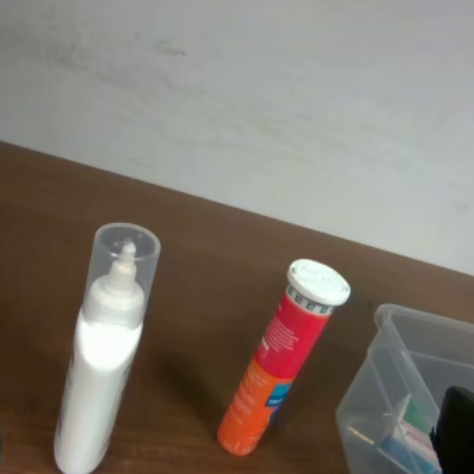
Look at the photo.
<question>Does the container at pixel <434, 352> sit on the left-hand side of the gripper in this picture? Return a boolean.</question>
<answer>False</answer>
<question>Does aligning the hand with the white bottle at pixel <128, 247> involve moving right? Return a boolean.</question>
<answer>False</answer>
<question>How much more forward travel do the fingers need to be level with the white bottle in inches? Leave out the unit.</question>
<answer>4.3</answer>
